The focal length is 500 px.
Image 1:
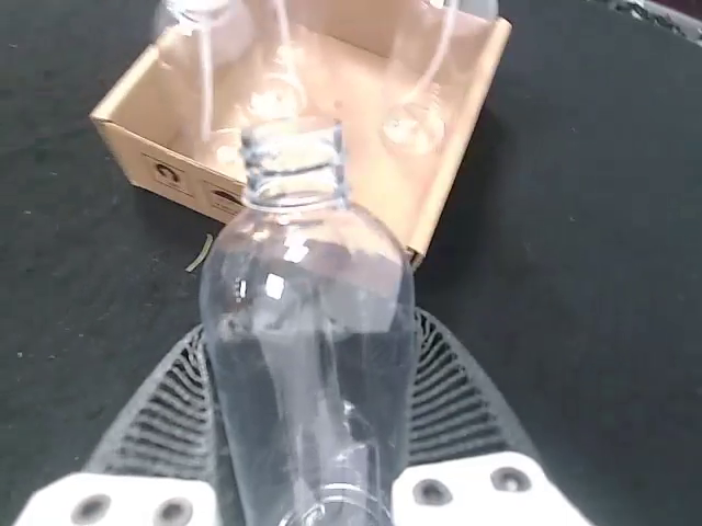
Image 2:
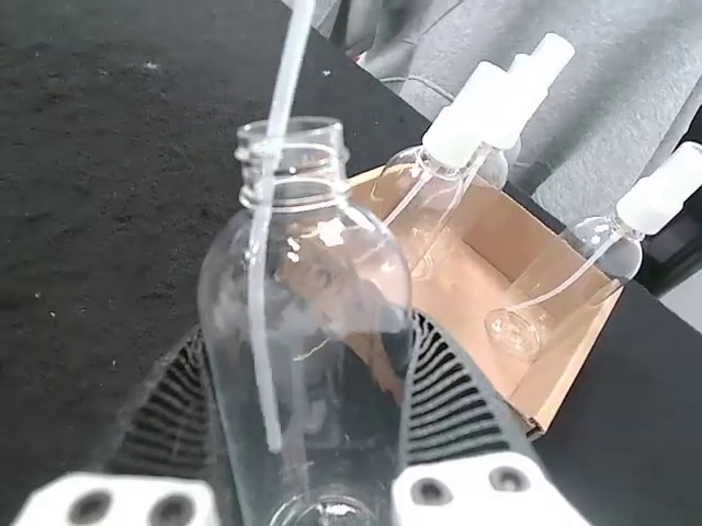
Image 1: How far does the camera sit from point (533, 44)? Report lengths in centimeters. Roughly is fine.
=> 34
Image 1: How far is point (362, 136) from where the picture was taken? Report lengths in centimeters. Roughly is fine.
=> 29
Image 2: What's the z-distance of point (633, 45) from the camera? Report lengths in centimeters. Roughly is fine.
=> 51
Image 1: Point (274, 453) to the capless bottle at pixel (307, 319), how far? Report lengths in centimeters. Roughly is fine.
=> 3
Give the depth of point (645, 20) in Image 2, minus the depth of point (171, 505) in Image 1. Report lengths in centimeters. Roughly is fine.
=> 42
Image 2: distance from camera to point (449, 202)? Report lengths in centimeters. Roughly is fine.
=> 24
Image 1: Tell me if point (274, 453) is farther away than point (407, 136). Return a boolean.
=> False
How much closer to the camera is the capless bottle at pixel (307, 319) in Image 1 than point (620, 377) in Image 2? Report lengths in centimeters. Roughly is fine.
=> 24
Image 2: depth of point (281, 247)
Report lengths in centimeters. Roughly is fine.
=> 10
